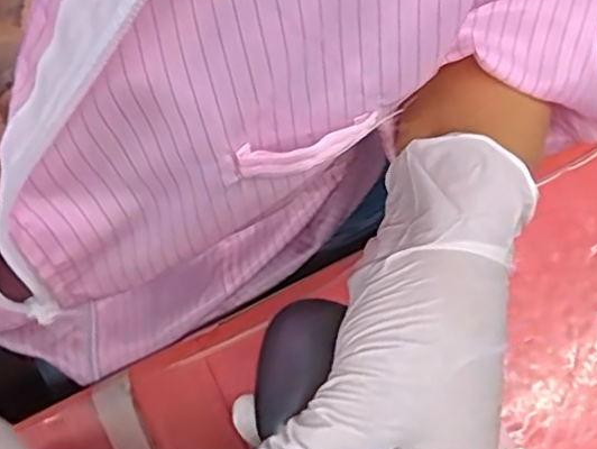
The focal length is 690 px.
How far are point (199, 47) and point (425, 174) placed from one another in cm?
9.2

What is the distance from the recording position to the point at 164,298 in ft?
1.267

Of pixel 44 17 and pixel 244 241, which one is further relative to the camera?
pixel 244 241

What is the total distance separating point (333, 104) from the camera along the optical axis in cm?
19.7

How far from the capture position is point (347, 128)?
0.202 m

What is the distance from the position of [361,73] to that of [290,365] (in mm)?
97

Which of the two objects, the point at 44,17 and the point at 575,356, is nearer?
the point at 44,17

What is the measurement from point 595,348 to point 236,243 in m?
0.197

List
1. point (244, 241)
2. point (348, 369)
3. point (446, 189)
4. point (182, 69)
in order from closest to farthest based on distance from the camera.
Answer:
point (182, 69) → point (348, 369) → point (446, 189) → point (244, 241)

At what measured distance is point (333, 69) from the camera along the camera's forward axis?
190 millimetres

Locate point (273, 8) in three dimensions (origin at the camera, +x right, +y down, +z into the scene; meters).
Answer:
(-0.006, -0.053, 0.167)

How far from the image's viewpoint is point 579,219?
0.358 metres

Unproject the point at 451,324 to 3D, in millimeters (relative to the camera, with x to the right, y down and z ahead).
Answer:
(45, 29, 198)

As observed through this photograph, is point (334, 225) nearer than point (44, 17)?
No

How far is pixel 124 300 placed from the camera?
0.390 m

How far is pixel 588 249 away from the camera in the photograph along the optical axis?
0.354 meters

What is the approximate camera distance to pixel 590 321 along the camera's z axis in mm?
343

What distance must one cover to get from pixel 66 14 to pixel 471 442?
0.158m

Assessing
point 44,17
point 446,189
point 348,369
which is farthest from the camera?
point 446,189

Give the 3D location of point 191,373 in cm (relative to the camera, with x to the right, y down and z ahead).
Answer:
(-5.2, 7.4, 35.3)

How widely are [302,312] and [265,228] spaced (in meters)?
0.147

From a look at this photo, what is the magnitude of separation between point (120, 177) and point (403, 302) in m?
0.092

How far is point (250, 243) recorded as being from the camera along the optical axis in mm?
379
